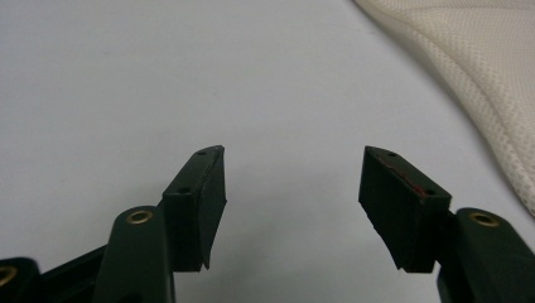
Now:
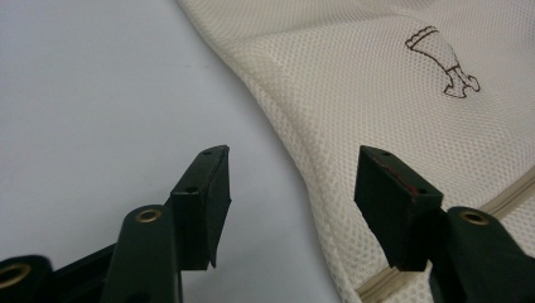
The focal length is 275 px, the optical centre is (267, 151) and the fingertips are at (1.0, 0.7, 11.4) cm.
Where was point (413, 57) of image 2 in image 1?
out of view
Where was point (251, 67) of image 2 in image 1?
[427, 28]
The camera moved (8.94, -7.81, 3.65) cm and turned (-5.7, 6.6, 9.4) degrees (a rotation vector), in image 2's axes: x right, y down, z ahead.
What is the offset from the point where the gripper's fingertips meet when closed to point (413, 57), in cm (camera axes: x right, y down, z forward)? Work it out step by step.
In image 1: out of view, so can't triangulate
Depth ≈ 23.0 cm
Right of the camera ≈ 12.3 cm
Down from the camera ≈ -8.0 cm
Offset = (right, down, depth) − fingertips = (12.3, -8.0, 23.0) − (1.0, 0.7, 11.4) = (11.3, -8.7, 11.6) cm
Would closing now pinch that exact spot? no
